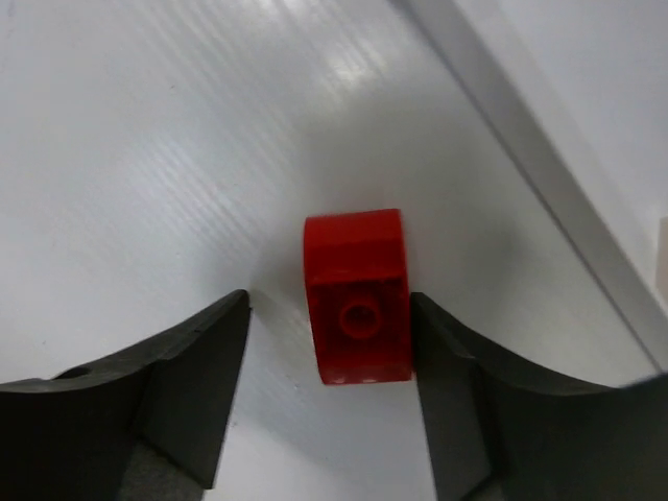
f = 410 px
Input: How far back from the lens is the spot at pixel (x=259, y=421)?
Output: 17cm
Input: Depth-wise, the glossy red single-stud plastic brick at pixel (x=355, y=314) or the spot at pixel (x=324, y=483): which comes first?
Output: the glossy red single-stud plastic brick at pixel (x=355, y=314)
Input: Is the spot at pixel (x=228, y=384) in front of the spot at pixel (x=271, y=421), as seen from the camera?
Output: yes
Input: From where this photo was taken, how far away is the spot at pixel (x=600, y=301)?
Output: 14cm
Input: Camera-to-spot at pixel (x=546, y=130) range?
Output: 12cm
